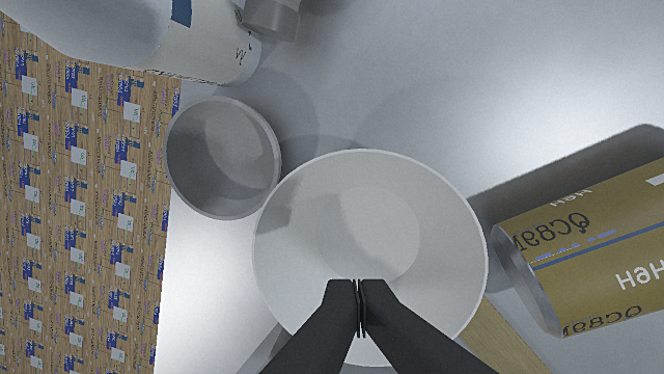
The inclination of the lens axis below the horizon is 74 deg.
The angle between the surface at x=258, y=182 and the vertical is 90 deg.
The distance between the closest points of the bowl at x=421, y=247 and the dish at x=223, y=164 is 16 mm.
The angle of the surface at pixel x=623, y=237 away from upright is 52 deg.
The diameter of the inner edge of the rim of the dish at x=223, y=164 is 78 mm.
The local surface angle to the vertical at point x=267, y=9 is 78 deg.
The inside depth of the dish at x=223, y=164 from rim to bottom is 20 mm.
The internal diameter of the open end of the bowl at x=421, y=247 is 132 mm.
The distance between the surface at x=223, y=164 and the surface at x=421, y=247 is 155 mm.
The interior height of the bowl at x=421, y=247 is 45 mm.
